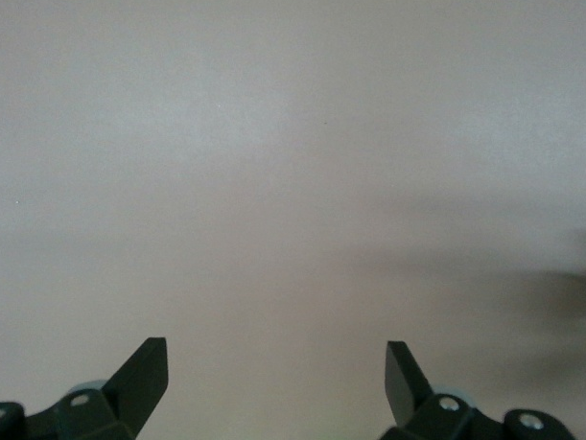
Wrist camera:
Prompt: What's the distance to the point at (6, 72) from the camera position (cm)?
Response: Around 59.4 centimeters.

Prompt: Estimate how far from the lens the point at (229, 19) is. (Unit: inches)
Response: Around 21.9 inches.

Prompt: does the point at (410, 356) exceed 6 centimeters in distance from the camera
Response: Yes.

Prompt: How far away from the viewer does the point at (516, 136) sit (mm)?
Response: Around 551 millimeters.

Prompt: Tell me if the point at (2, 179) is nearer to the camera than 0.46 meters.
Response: No.

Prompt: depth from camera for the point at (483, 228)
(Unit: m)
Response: Around 0.577 meters.

